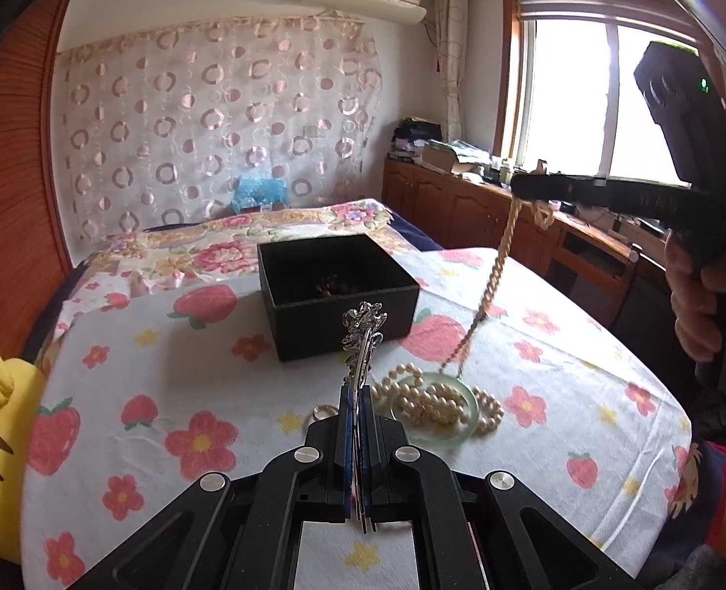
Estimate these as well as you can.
If you measured from the camera, would point [301, 298] or point [404, 465] be closer? Answer: Point [404, 465].
If you measured from the camera, would point [577, 488] or point [452, 183] be closer? Answer: Point [577, 488].
If you measured from the camera, would point [387, 339] or point [265, 386] be closer? Answer: Point [265, 386].
How far away does point [396, 145] sit from the point where this was shot? (in mm) Answer: 2186 mm.
Compute the norm of the vector from point [577, 488] to point [301, 298]. (in mm) Answer: 327 mm.
